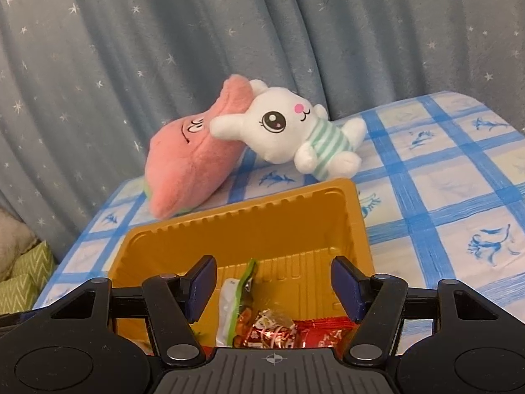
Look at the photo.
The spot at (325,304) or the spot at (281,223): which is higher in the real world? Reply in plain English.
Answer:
It's the spot at (281,223).
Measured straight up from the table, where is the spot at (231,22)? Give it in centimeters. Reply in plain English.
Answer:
It's 23.4 cm up.
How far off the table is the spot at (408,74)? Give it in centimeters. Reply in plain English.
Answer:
It's 2.8 cm up.
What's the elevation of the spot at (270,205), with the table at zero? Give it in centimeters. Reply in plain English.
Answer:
Its height is 6.7 cm.
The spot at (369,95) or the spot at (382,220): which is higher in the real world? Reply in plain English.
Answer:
The spot at (369,95) is higher.
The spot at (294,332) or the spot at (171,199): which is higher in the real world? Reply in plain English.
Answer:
The spot at (171,199) is higher.
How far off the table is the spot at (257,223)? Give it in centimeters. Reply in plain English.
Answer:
It's 5.1 cm up.
